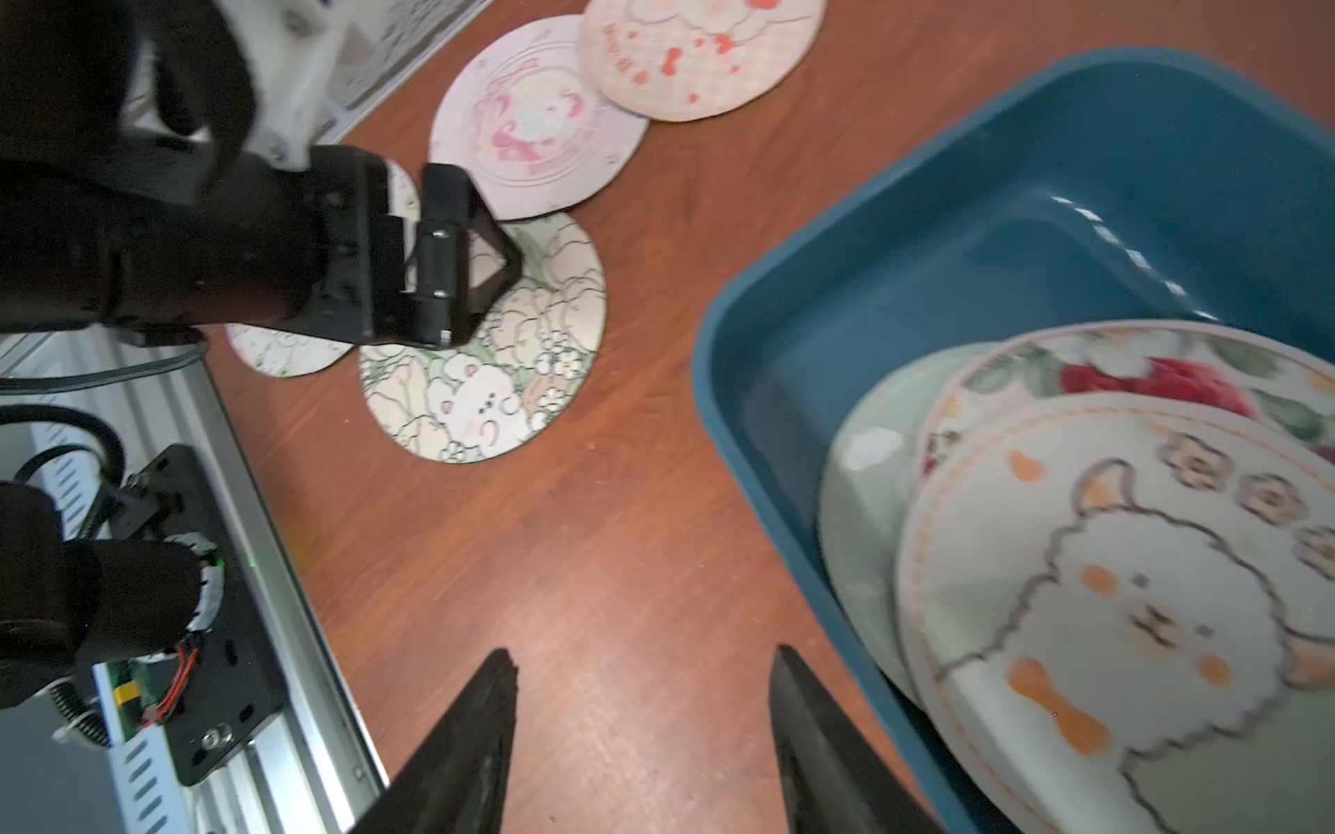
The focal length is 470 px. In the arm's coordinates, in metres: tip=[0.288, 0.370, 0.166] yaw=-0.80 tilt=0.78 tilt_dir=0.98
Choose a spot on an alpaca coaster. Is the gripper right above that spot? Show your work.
Alpaca coaster: at (1126, 614)
Going straight down, the gripper lands at: (709, 609)
Offset right in the image ≈ 0.158 m
Offset up in the image ≈ 0.004 m
Image right, in the arm's axes = (cos(yaw), sin(yaw)) = (cos(-0.80), sin(-0.80)) = (0.697, -0.717)
Image up, in the arm's axes = (-sin(yaw), cos(yaw)) = (0.717, 0.697)
Move = offset right × image right + offset up × image up = 0.158 × (0.697, -0.717) + 0.004 × (0.717, 0.697) = (0.113, -0.110) m
New position = tip + move = (0.288, 0.370) + (0.113, -0.110) = (0.401, 0.260) m
Distance to move = √(0.113² + (-0.110)²) = 0.158 m
Lined up (within 0.02 m)? 0.158 ≥ 0.02, so no
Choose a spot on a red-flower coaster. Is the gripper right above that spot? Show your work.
Red-flower coaster: at (1155, 376)
Going straight down, the gripper lands at: (709, 609)
Offset right in the image ≈ 0.193 m
Offset up in the image ≈ 0.091 m
Image right, in the arm's axes = (cos(yaw), sin(yaw)) = (cos(-0.80), sin(-0.80)) = (0.697, -0.717)
Image up, in the arm's axes = (-sin(yaw), cos(yaw)) = (0.717, 0.697)
Move = offset right × image right + offset up × image up = 0.193 × (0.697, -0.717) + 0.091 × (0.717, 0.697) = (0.200, -0.075) m
New position = tip + move = (0.288, 0.370) + (0.200, -0.075) = (0.488, 0.295) m
Distance to move = √(0.200² + (-0.075)²) = 0.214 m
Lined up (within 0.02 m)? 0.214 ≥ 0.02, so no
